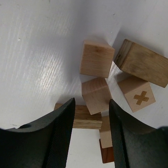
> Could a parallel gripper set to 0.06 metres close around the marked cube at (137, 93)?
Yes
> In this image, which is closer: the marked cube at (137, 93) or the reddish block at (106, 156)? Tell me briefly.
The nearer one is the marked cube.
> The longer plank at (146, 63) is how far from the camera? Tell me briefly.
That's 0.139 metres.
